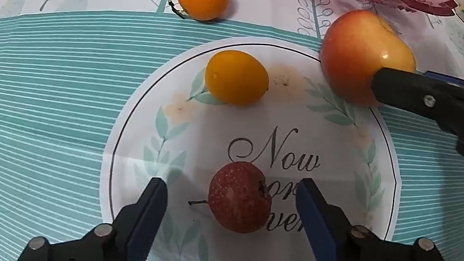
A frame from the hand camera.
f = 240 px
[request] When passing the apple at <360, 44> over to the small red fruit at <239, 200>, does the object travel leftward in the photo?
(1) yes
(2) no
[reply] 1
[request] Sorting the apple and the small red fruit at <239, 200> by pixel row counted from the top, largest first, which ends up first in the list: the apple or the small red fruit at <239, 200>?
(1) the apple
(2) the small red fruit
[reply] 2
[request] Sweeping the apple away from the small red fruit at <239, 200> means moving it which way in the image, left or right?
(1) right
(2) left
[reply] 1
